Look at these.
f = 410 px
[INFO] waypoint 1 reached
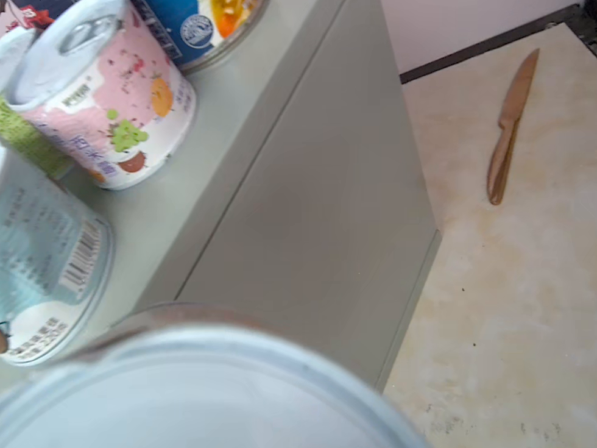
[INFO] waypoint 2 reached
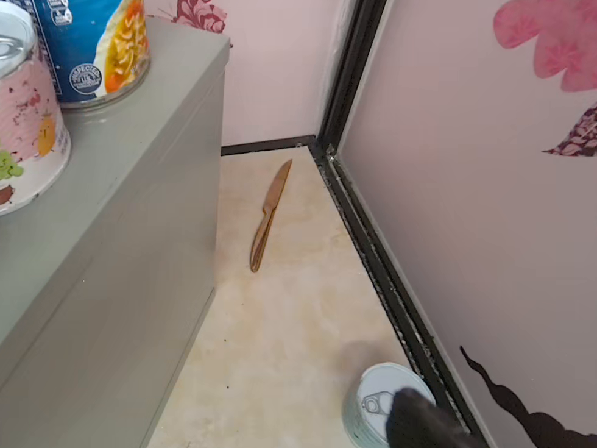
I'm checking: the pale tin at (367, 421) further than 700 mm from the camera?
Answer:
no
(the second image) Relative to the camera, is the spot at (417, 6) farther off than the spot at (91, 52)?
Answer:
yes
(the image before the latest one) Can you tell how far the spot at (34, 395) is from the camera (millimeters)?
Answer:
about 56 mm
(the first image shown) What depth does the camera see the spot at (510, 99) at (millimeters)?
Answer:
about 571 mm
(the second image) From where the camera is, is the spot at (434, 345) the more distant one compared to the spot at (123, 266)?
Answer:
yes
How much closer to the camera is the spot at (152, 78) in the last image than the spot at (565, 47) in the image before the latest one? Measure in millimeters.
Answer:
354 mm
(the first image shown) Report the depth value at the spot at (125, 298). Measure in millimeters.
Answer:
about 160 mm
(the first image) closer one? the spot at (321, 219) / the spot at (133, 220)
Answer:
the spot at (133, 220)
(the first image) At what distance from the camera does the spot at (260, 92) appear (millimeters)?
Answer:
about 192 mm
